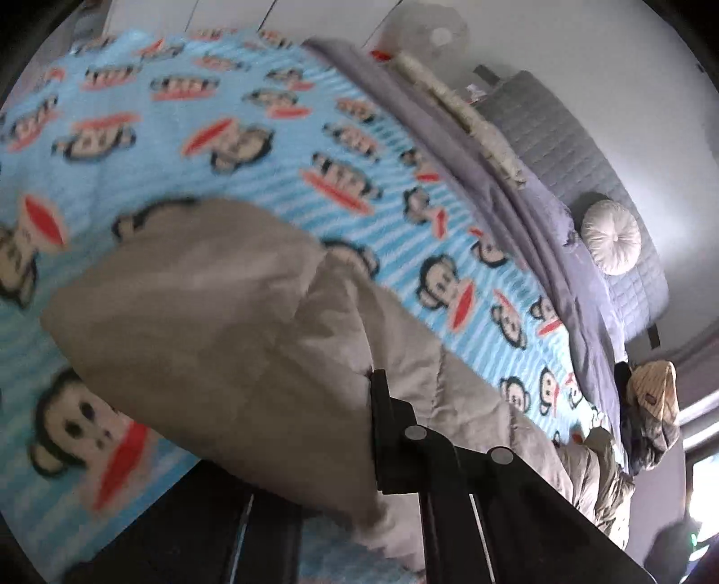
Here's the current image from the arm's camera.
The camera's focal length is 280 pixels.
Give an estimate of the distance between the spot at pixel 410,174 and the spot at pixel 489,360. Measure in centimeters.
21.4
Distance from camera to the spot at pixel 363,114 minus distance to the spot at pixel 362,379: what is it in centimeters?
19.5
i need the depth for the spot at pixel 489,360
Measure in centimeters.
21.3
